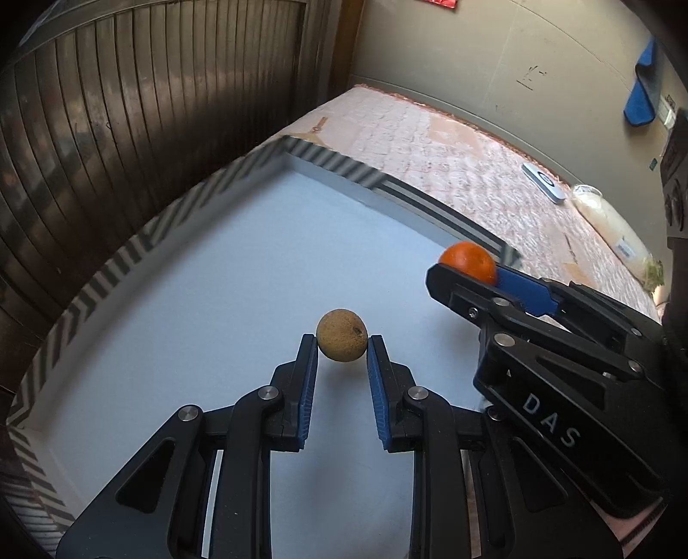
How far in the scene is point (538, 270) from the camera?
0.732 feet

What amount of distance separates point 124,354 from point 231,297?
8.3 cm

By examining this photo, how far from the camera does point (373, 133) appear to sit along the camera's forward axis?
0.316 meters

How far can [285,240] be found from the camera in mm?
186

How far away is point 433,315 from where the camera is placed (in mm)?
171

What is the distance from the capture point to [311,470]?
11.0 cm

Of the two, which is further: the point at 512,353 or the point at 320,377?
the point at 320,377

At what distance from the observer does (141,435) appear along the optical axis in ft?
0.320

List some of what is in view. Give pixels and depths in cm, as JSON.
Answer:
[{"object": "tray", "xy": [129, 258], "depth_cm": 14.3}]

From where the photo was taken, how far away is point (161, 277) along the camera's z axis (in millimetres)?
153

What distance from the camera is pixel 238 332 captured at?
14.5 centimetres

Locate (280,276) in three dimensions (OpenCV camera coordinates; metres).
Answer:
(-0.039, -0.003, 0.169)

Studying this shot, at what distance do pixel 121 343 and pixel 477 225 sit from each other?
0.869 ft

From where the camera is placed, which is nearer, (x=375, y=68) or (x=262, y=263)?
(x=262, y=263)

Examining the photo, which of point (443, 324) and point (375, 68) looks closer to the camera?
point (443, 324)

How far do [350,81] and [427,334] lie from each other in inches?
29.35

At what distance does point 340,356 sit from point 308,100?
2.126 feet

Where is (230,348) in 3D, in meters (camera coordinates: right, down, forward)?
(-0.062, 0.038, 0.138)
